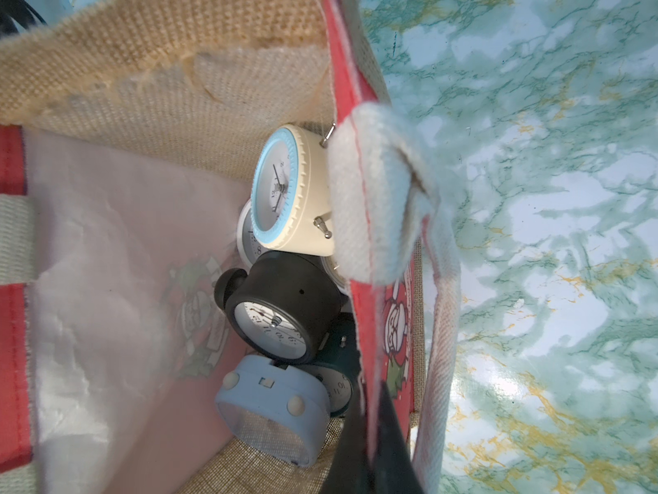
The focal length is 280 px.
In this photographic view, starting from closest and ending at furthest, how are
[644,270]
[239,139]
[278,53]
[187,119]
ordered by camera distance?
1. [278,53]
2. [187,119]
3. [239,139]
4. [644,270]

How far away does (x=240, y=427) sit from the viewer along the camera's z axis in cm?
25.3

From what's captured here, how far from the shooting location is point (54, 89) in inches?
4.47

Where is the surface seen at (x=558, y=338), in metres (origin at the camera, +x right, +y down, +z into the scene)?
(0.219, 0.081, 0.245)

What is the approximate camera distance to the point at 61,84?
4.39 inches

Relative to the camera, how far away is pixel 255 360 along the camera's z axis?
250mm

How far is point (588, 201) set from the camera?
0.233m

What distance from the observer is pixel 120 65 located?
10.3cm

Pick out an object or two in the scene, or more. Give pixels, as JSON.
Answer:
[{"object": "white handle", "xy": [376, 192]}]

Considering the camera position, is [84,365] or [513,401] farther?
[513,401]

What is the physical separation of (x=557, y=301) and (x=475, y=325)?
7.7 cm

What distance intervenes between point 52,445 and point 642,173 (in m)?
0.445

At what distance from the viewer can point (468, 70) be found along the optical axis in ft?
0.883

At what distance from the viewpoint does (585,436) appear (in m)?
0.240

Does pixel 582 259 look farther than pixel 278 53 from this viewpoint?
Yes

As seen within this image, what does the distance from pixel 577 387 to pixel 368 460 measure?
29.4 centimetres

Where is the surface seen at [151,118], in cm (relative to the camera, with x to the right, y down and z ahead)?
(-8.4, -5.7, 14.0)

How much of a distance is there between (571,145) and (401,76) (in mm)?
179
